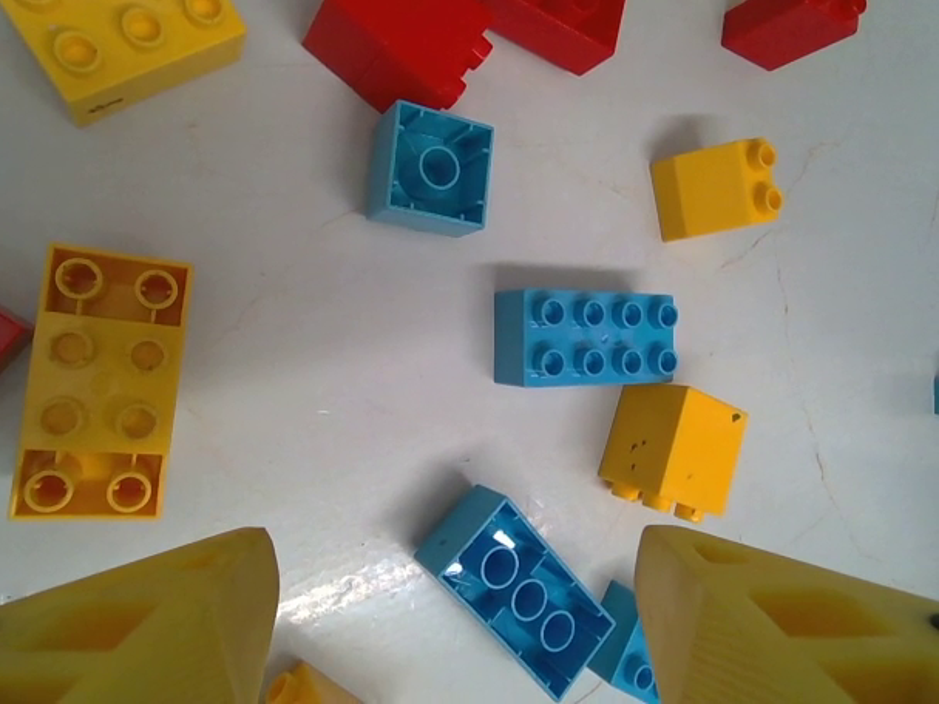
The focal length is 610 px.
is the yellow brick at (711,190) more right than the gripper fingers
Yes or no?
=> Yes.
What's the horizontal offset of the blue lego at (484,553) from the tool tip in this view?
=> Right: 9 mm.
Going by the picture from the wrist, should the gripper shift up or shift down to point at the yellow brick at (711,190)?
=> Up.
How far apart are the jaw tips and the blue brick at (556,337)?
=> About 114 mm.
